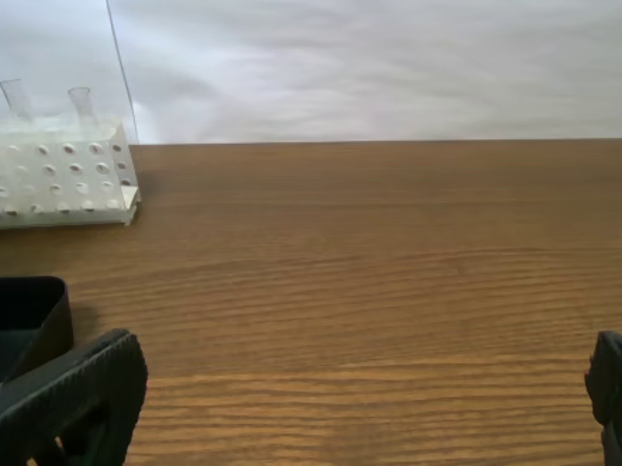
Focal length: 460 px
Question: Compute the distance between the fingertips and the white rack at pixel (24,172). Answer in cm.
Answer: 43.4

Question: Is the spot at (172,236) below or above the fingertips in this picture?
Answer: above

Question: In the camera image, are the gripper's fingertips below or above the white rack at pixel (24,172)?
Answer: below

